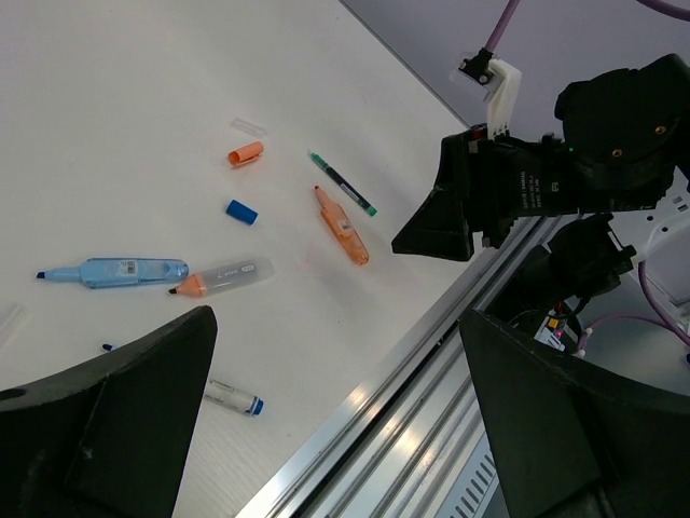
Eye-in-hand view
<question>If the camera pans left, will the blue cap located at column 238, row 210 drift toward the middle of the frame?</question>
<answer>yes</answer>
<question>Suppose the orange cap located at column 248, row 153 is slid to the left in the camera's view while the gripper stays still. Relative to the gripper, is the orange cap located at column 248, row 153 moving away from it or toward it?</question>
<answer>away from it</answer>
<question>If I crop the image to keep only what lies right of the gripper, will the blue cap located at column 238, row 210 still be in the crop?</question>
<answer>no</answer>
